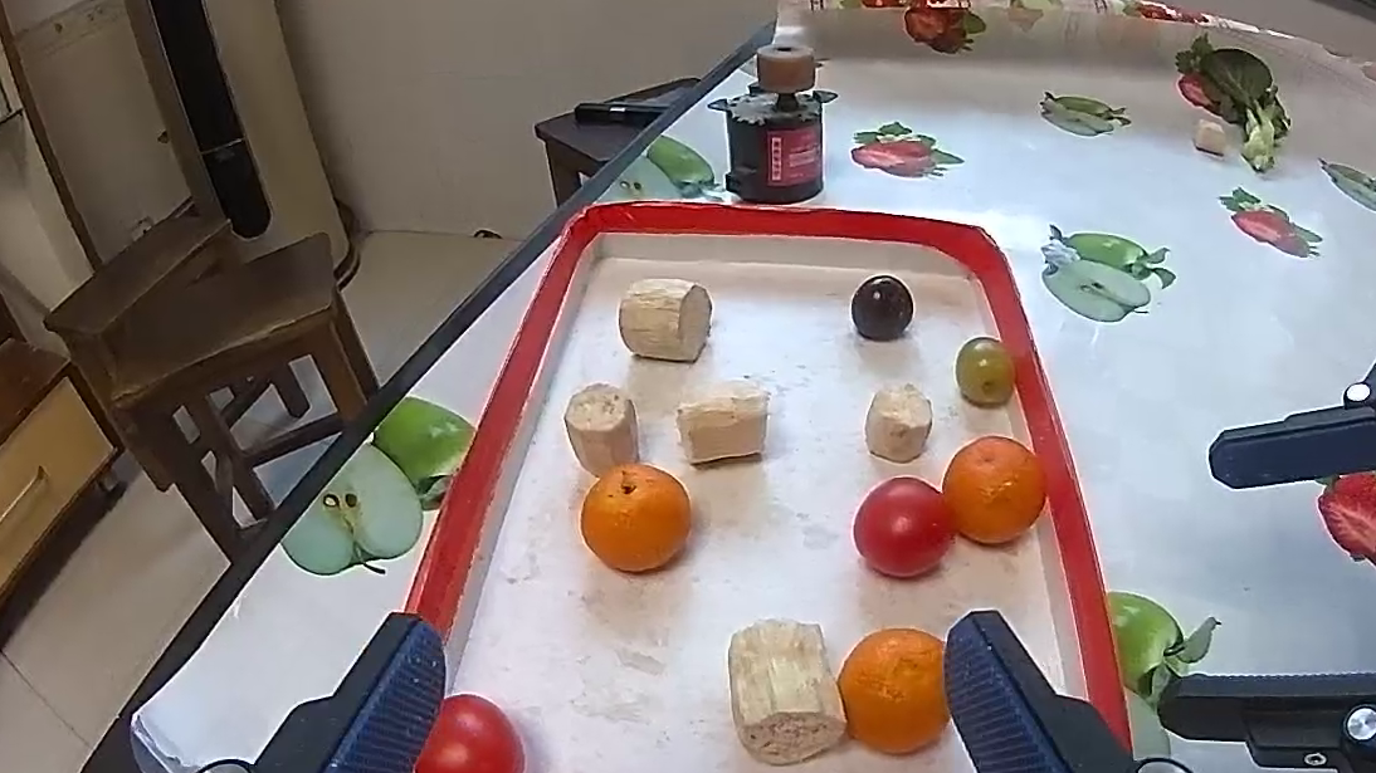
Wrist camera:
Question: How much distance separates the camera from the red tomato located at 902,529 in m?
Answer: 0.236 m

Question: Would a ruler show the red tomato located at 902,529 as wider than 0.02 m? True or false?
Answer: True

